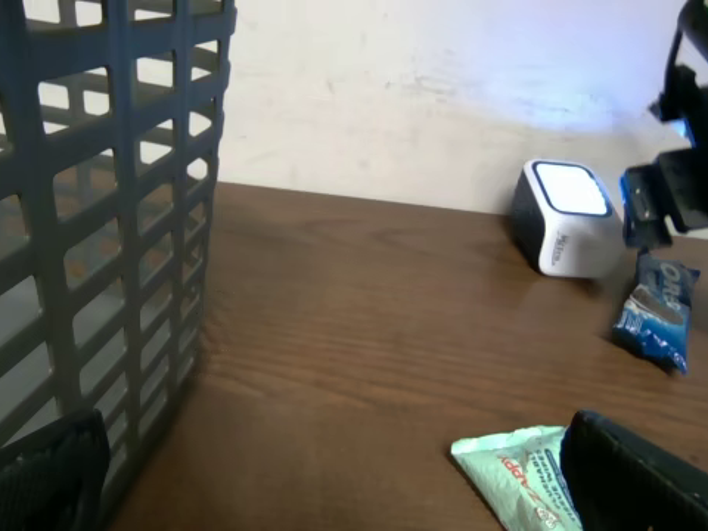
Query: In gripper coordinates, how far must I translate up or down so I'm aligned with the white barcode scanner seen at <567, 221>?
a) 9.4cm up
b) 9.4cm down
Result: b) 9.4cm down
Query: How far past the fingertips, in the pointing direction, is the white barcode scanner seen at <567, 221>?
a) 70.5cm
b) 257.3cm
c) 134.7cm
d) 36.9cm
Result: d) 36.9cm
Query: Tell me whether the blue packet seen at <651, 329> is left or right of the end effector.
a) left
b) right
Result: b) right
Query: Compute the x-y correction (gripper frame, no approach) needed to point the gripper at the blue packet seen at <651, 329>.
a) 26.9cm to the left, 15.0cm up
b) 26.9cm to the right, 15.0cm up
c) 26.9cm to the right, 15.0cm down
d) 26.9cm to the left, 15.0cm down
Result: c) 26.9cm to the right, 15.0cm down
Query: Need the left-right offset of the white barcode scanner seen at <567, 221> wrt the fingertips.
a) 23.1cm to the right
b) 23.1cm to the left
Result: a) 23.1cm to the right
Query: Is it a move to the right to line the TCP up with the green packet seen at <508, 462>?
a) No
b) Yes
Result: b) Yes
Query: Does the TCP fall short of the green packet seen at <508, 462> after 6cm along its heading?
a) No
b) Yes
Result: b) Yes
